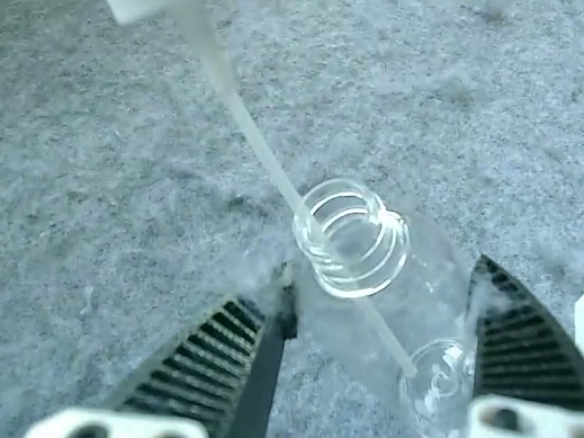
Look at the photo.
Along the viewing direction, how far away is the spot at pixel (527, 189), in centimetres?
It's roughly 23.8 cm from the lens.
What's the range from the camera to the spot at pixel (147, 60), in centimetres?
I'd estimate 29.7 cm.
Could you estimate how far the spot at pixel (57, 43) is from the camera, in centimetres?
30.8 cm.
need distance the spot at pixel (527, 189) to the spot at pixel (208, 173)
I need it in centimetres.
They're about 15.3 cm apart.
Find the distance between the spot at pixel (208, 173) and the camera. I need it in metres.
0.246 m.
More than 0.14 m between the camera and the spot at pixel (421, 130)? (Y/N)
Y
